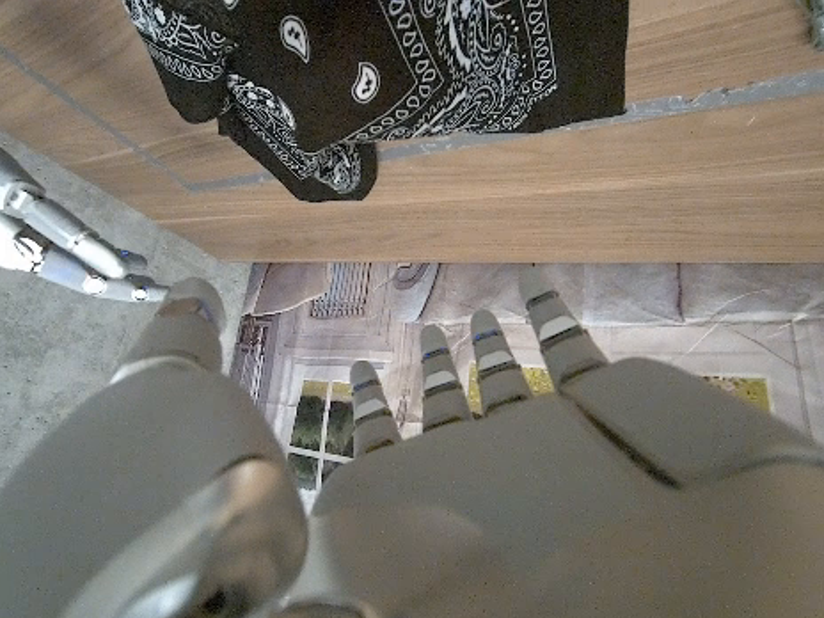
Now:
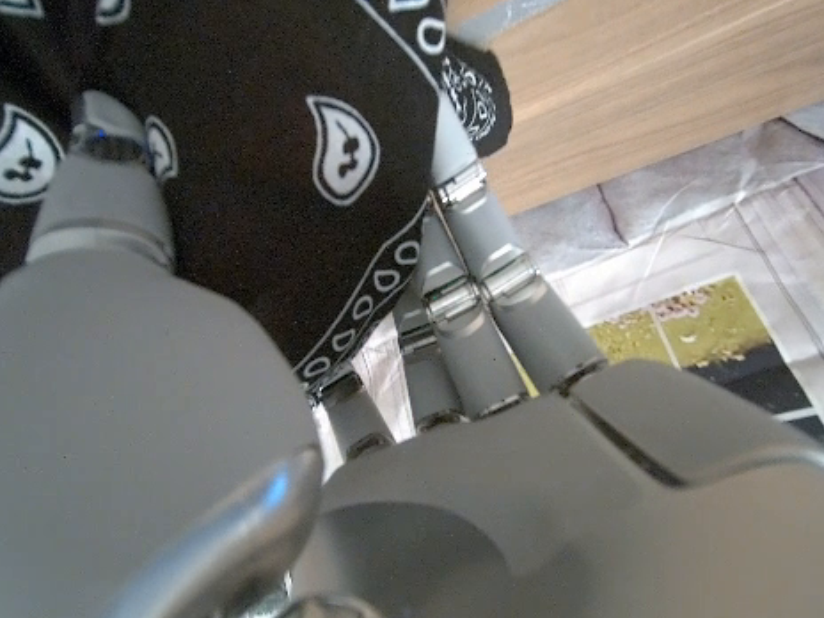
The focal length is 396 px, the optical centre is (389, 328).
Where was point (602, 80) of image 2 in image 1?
[686, 180]
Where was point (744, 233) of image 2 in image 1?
[790, 348]
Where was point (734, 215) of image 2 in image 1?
[787, 330]
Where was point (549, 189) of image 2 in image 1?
[632, 251]
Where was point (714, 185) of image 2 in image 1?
[782, 299]
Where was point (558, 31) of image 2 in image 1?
[651, 136]
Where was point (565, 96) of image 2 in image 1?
[653, 182]
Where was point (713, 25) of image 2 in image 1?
[788, 167]
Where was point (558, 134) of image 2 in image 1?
[644, 208]
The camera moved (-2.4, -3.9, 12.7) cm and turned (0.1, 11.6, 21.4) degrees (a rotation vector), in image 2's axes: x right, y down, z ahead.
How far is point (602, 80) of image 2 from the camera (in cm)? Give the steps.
In image 1: (686, 180)
Lens distortion: small, but non-square pixels can throw off triangulation
Depth by eye ≈ 30.6 cm
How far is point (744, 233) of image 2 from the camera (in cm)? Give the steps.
In image 1: (790, 348)
Lens distortion: small
Corrected for the turn = (790, 348) rotated by (-0.1, -11.6, -21.4) degrees = (639, 234)
Shift in x = 639 - 744 = -105 px
Pixels from centre = 639 - 389 = 250 px
Depth = (focal length × move right - pixels from centre × move ahead) / shift = (396 × (-2.4) - 250 × 12.7) / (-105) = (-950.4 - 3175) / (-105) = -4125.4 / (-105) = 39.3 cm
